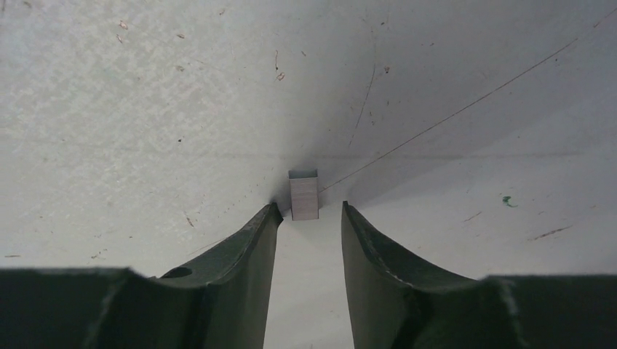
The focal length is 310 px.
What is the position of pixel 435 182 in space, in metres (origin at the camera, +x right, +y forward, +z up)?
(0.059, 0.148, -0.004)

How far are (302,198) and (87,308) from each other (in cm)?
11.4

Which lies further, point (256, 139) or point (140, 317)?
point (256, 139)

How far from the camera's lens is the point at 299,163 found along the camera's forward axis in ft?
0.44

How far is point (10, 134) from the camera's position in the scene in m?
0.12

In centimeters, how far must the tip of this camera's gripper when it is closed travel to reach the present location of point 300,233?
2.0

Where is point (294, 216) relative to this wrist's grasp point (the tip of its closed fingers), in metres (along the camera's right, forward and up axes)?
(-0.006, 0.001, -0.003)

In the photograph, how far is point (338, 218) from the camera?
0.522 feet

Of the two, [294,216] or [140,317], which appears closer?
[140,317]

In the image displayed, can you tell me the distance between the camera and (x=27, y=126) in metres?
0.11

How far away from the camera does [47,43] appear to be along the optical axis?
0.10 metres

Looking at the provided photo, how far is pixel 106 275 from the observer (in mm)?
33

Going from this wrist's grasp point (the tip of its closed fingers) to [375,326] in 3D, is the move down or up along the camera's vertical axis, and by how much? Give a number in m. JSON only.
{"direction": "down", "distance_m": 0.018}

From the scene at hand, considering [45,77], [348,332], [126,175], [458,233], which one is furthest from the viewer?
[348,332]

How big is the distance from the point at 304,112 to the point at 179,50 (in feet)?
0.15

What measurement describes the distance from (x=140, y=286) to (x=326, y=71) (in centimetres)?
9.2

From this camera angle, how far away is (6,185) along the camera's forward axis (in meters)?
0.13

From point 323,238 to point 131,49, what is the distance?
119mm

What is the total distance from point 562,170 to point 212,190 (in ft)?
0.55

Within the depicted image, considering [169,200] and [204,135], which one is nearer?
[204,135]

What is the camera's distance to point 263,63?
10.6 cm

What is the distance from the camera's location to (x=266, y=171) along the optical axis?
13.6 cm

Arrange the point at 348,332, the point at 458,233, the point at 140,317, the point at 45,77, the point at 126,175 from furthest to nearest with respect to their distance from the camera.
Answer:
the point at 348,332
the point at 458,233
the point at 126,175
the point at 45,77
the point at 140,317

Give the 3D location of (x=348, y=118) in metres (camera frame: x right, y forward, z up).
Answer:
(0.015, 0.122, 0.022)

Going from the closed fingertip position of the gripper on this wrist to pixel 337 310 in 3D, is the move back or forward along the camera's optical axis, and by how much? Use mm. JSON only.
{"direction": "forward", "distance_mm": 70}

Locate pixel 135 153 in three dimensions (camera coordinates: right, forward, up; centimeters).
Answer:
(-7.0, 12.5, 0.9)

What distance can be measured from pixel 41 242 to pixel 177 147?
3.79 inches
